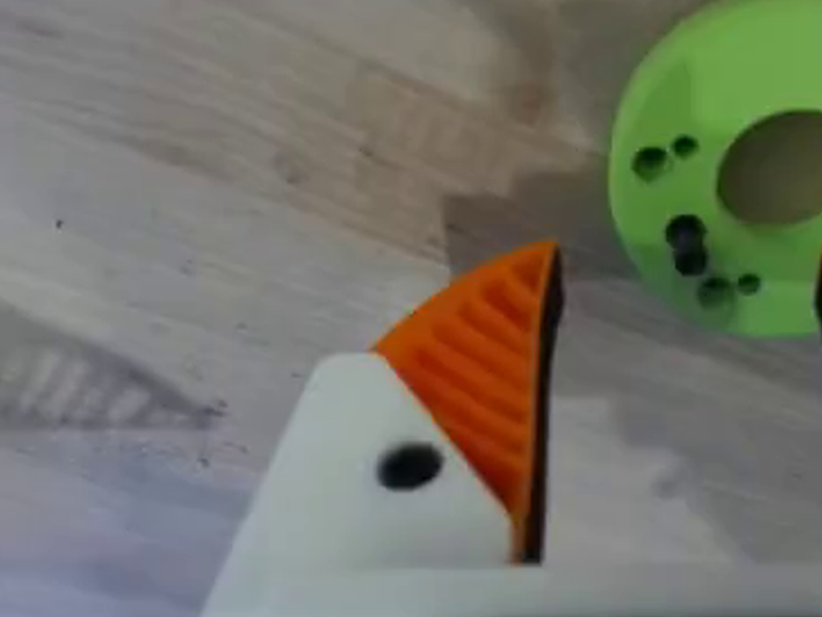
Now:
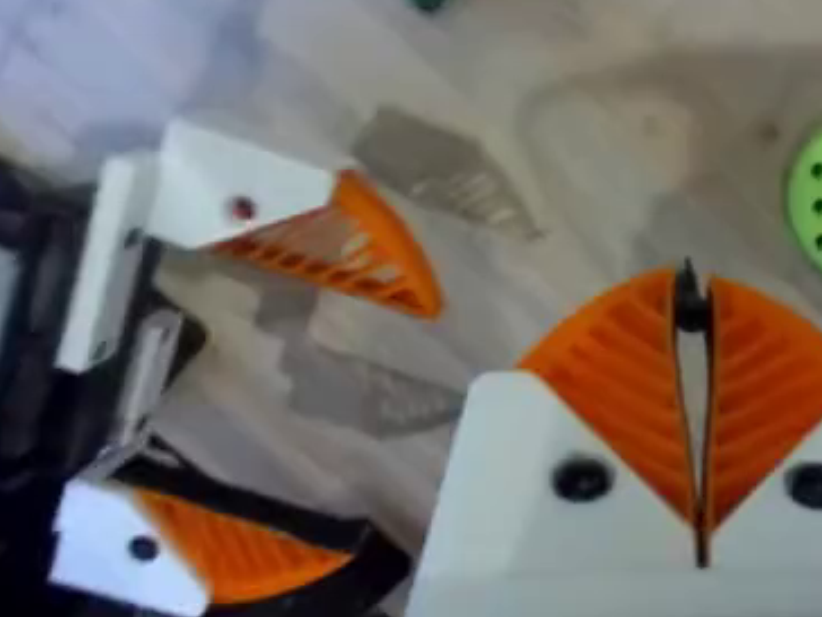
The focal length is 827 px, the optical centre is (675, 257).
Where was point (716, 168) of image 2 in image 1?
[465, 202]
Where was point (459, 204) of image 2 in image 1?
[48, 411]
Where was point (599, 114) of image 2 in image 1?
[188, 180]
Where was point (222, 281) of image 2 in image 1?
out of view
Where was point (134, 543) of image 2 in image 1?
out of view
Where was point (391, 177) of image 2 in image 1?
out of view
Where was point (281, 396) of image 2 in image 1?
out of view
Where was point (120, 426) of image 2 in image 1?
out of view
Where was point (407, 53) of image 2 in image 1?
out of view
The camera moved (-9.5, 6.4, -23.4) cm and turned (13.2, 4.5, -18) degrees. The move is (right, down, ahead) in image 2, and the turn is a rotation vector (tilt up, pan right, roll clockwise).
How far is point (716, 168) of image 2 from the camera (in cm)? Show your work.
In image 1: (465, 202)
Lens distortion: small
Without the rotation = (465, 202) rotated by (-13.2, -4.5, 18) degrees = (393, 317)
Shift in x = 393 - 716 = -323 px
Pixels from centre = 393 - 675 = -282 px
Depth = (focal length · move right - pixels from centre · move ahead) / shift = (827 · (-9.5) - (-282) · (-23.4)) / (-323) = (-7856.5 - 6598.8) / (-323) = -14455.3 / (-323) = 44.8 cm
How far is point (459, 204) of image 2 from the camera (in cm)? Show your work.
In image 1: (48, 411)
Lens distortion: small
Without the rotation = (48, 411) rotated by (-13.2, -4.5, 18) degrees = (-143, 392)
Shift in x = -143 - 459 = -602 px
Pixels from centre = -143 - 675 = -818 px
Depth = (focal length · move right - pixels from centre · move ahead) / shift = (827 · (-9.5) - (-818) · (-23.4)) / (-602) = (-7856.5 - 19141.2) / (-602) = -26997.7 / (-602) = 44.8 cm
